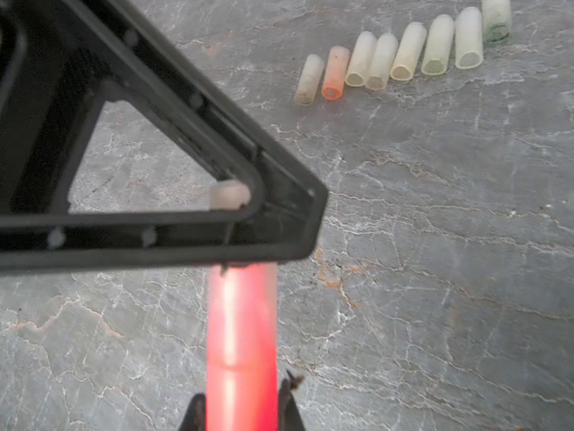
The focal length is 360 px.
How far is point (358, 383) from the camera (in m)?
0.20
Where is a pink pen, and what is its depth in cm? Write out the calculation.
Pixel: (242, 402)
Edges: (207, 402), (277, 402)
Span in pixels = 277 - 207 = 70 px
Real span ≈ 1.4 cm
Depth = focal length · real span / span in pixels = 360 · 1.4 / 70 = 7.2 cm
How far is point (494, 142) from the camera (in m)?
0.21
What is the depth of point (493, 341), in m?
0.18
